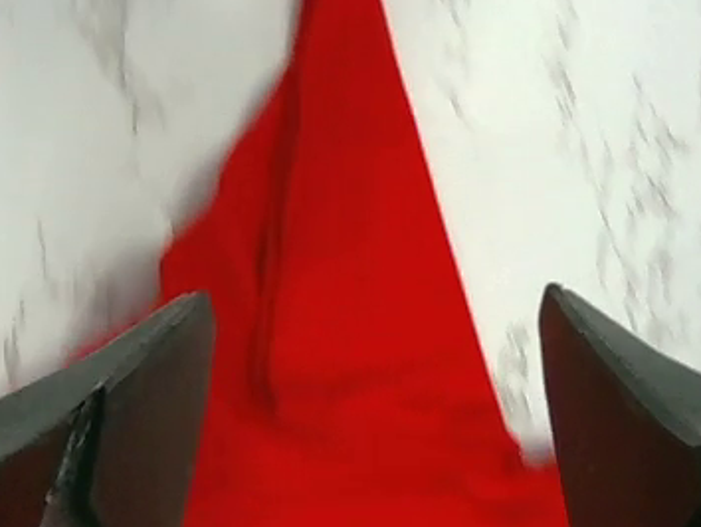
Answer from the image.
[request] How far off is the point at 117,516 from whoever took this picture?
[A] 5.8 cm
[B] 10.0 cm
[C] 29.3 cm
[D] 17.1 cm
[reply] [B] 10.0 cm
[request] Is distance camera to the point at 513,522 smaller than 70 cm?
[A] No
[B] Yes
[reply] [B] Yes
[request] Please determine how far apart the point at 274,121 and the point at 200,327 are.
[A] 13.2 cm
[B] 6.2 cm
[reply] [A] 13.2 cm
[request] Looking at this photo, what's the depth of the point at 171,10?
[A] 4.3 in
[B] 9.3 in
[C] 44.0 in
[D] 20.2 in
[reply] [B] 9.3 in
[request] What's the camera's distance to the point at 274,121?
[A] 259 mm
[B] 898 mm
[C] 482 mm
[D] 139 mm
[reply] [A] 259 mm
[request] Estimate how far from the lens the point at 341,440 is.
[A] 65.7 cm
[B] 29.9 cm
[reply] [B] 29.9 cm
